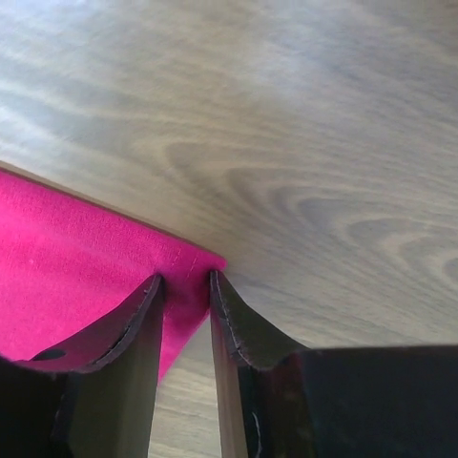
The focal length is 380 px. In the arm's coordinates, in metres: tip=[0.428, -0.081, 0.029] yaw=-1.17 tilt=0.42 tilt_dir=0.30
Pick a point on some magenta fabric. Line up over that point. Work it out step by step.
Magenta fabric: pixel (8, 262)
Going straight down, the gripper lands at: (186, 280)
Gap right in the picture ≈ -0.069 m
Gap up in the picture ≈ 0.010 m
Picture right, in the arm's axes = (cos(yaw), sin(yaw)) = (cos(-1.17), sin(-1.17)) = (0.390, -0.921)
Picture up, in the arm's axes = (-sin(yaw), cos(yaw)) = (0.921, 0.390)
Move = gap right × picture right + gap up × picture up = -0.069 × (0.390, -0.921) + 0.010 × (0.921, 0.390) = (-0.018, 0.067) m
Target = tip + move = (0.428, -0.081) + (-0.018, 0.067) = (0.410, -0.014) m
Distance to move = √((-0.018)² + 0.067²) = 0.069 m
Lined up before moving (within 0.02 m)? 0.069 ≥ 0.02, so no
